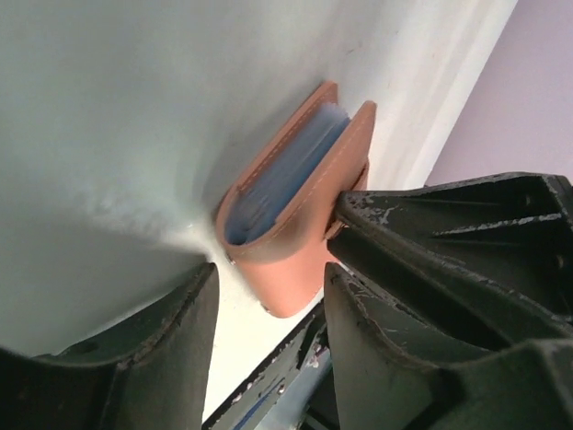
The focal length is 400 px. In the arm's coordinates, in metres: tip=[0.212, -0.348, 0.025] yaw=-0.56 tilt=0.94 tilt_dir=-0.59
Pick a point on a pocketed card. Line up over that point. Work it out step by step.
Pocketed card: pixel (261, 203)
Where the gripper would land: (269, 269)
Error right in the picture ≈ 0.007 m (measured parallel to the ground, though from here the point appears left of the landing spot)
Error up in the picture ≈ 0.027 m
Picture right, in the arm's axes = (cos(yaw), sin(yaw)) = (cos(-0.56), sin(-0.56)) = (0.847, -0.531)
Picture up, in the arm's axes = (-sin(yaw), cos(yaw)) = (0.531, 0.847)
Move = error right × picture right + error up × picture up = 0.007 × (0.847, -0.531) + 0.027 × (0.531, 0.847) = (0.020, 0.019) m
Goal = tip + move = (0.212, -0.348) + (0.020, 0.019) = (0.232, -0.329) m
Distance to move = √(0.020² + 0.019²) = 0.028 m
Lined up already (within 0.02 m)? 0.028 ≥ 0.02, so no
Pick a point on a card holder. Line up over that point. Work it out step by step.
Card holder: pixel (275, 226)
Where the gripper would land: (269, 269)
Error right in the picture ≈ 0.002 m
Error up in the picture ≈ 0.026 m
Picture right, in the arm's axes = (cos(yaw), sin(yaw)) = (cos(-0.56), sin(-0.56)) = (0.847, -0.531)
Picture up, in the arm's axes = (-sin(yaw), cos(yaw)) = (0.531, 0.847)
Move = error right × picture right + error up × picture up = 0.002 × (0.847, -0.531) + 0.026 × (0.531, 0.847) = (0.015, 0.021) m
Goal = tip + move = (0.212, -0.348) + (0.015, 0.021) = (0.227, -0.327) m
Distance to move = √(0.015² + 0.021²) = 0.026 m
Lined up already (within 0.02 m)? 0.026 ≥ 0.02, so no
